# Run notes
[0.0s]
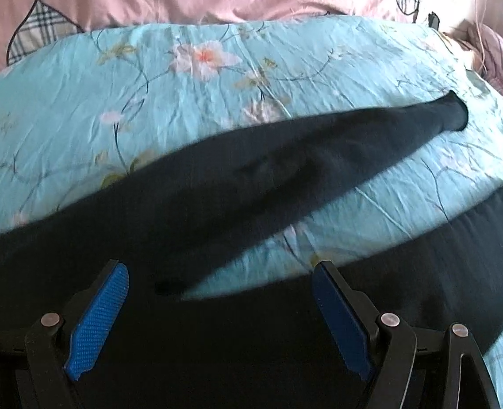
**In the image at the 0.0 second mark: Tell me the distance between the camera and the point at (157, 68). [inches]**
Roughly 13.8 inches.

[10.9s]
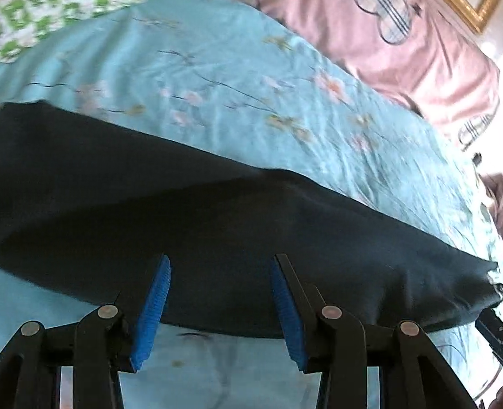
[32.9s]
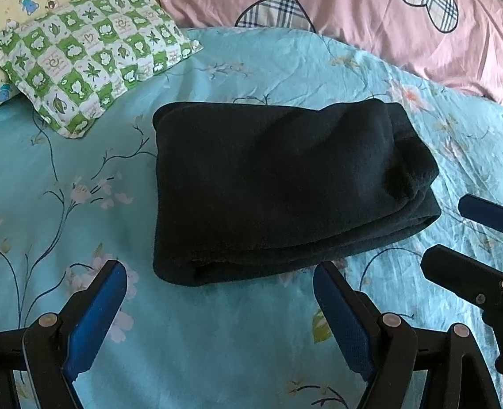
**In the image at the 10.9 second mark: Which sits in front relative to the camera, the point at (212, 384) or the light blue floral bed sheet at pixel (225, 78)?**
The point at (212, 384).

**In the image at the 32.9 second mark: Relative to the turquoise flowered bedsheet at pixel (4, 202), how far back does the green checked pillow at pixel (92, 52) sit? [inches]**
4.3 inches.

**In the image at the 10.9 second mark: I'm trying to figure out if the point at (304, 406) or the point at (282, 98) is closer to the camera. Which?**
The point at (304, 406) is in front.

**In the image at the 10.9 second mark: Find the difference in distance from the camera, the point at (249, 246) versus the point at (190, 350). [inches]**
That's about 1.5 inches.

